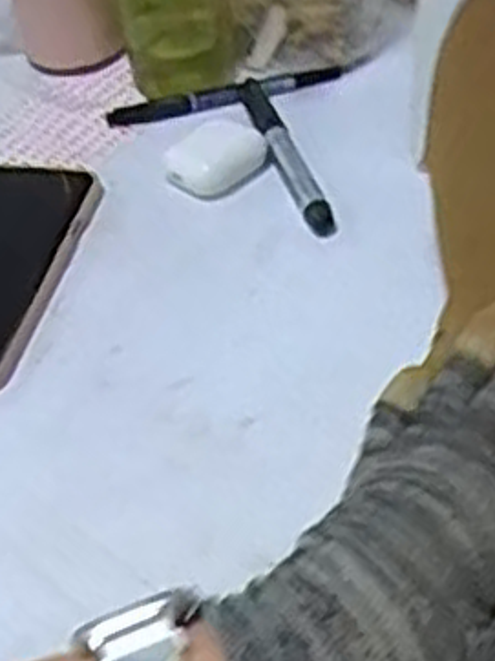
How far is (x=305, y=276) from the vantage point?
1.899 ft

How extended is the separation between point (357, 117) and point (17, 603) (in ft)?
1.17

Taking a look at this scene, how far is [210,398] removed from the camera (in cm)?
52.5

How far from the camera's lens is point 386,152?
2.109 ft

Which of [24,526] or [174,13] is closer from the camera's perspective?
[24,526]

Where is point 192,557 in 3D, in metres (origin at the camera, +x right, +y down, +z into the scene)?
(-0.023, 0.093, 0.460)

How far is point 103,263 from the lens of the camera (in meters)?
0.60

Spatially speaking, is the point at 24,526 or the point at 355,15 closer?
the point at 24,526

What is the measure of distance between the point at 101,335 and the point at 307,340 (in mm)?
100

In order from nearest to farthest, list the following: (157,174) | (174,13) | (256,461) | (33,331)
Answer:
(256,461)
(33,331)
(157,174)
(174,13)

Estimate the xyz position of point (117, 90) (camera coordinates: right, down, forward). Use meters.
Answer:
(-0.079, -0.146, 0.724)

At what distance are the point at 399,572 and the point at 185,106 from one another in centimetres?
41.4

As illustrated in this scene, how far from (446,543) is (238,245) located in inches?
11.42

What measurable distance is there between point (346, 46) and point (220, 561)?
1.259 ft

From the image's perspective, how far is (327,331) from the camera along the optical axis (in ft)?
1.79

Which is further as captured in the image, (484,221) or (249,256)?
(249,256)

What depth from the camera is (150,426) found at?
0.52 metres

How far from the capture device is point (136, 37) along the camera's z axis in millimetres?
712

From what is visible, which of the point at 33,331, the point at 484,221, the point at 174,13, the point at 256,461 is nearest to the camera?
the point at 484,221

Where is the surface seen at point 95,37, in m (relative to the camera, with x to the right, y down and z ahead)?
(-0.094, -0.182, 0.743)

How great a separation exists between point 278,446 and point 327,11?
345mm

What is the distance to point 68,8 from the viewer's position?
73.1 cm

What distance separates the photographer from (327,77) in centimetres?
70.9
